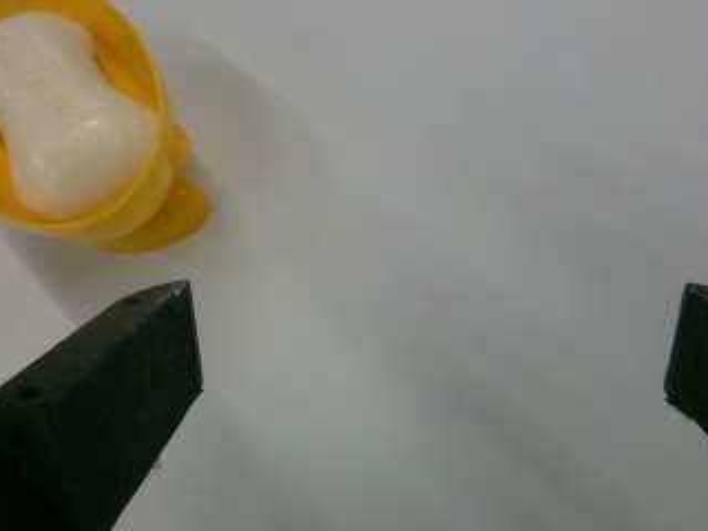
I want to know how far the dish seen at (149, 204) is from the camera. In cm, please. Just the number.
16.4
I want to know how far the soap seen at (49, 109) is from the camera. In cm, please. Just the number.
16.2
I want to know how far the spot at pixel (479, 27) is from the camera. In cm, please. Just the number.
24.4
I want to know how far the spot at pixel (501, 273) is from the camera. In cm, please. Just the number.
18.4
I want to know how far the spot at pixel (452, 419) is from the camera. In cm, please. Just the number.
16.3
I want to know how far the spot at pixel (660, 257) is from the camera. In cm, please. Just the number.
18.1
